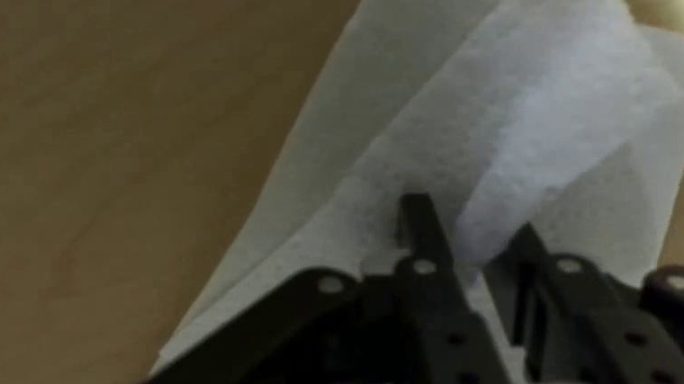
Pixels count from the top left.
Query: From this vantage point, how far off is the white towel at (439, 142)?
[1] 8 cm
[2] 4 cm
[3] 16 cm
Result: [3]
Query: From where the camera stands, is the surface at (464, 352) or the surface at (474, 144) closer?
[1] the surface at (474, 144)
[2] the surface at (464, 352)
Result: [2]
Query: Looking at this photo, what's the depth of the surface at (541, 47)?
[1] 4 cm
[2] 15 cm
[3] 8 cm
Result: [2]
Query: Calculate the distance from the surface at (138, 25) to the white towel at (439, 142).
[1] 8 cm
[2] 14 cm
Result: [1]
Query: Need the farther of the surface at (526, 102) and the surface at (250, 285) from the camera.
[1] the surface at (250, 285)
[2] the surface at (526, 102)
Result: [1]
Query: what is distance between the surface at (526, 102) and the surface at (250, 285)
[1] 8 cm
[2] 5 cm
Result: [1]
